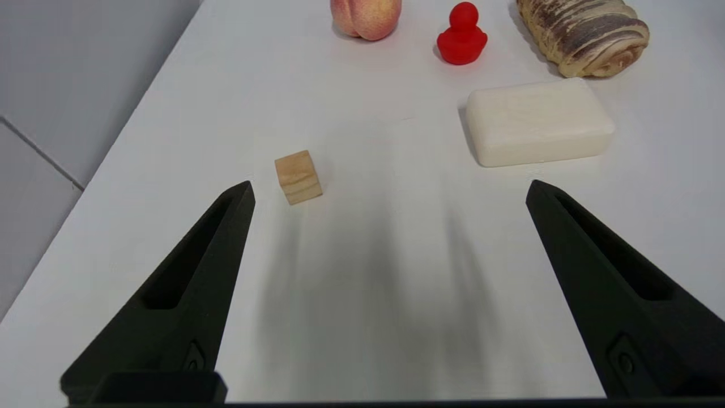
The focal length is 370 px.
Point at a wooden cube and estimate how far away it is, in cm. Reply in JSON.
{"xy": [298, 177], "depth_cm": 24.4}
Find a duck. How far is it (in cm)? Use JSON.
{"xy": [463, 35], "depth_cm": 32.8}
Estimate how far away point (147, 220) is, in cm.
27.2
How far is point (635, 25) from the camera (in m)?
0.276
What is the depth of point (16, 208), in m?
0.250
